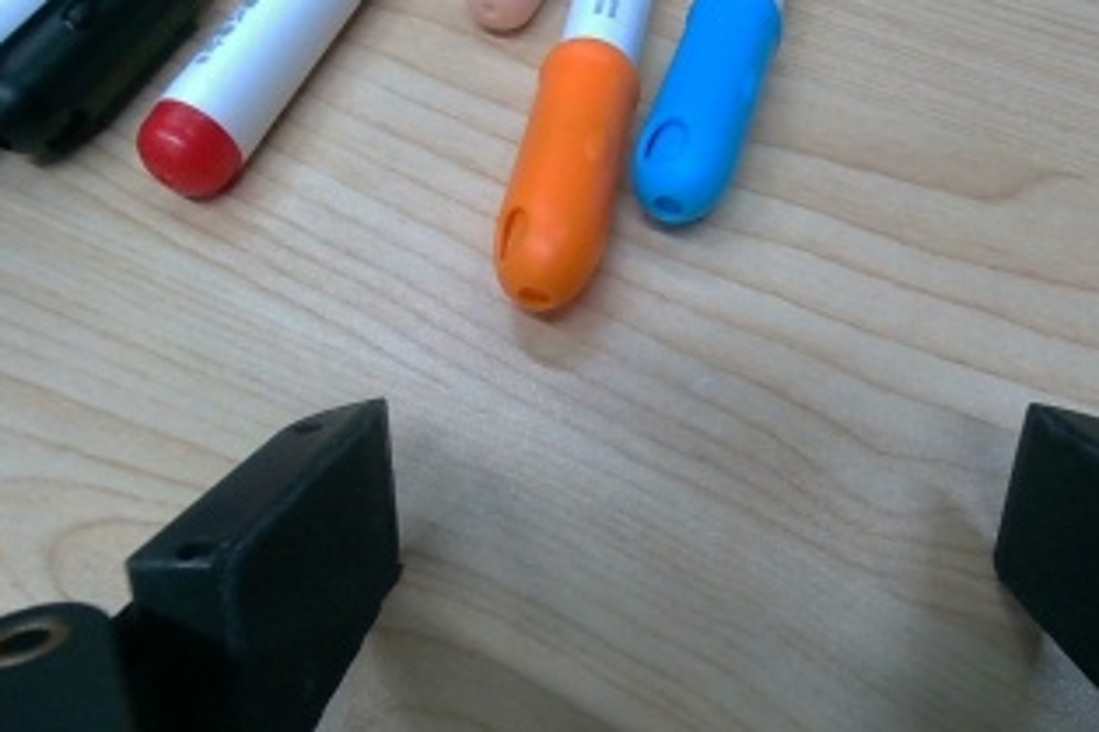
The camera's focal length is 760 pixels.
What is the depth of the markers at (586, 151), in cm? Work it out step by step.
Physical span: about 1.6 cm
Edge pixels: (526, 136), (624, 161)
Apparent span = sqrt((624 - 526)^2 + (161 - 136)^2) = 101 px
Distance = focal length * physical span / apparent span = 760 * 1.6 / 101 = 12.0 cm
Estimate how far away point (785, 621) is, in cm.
9.9
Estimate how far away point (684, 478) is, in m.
0.108
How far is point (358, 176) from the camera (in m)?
0.135
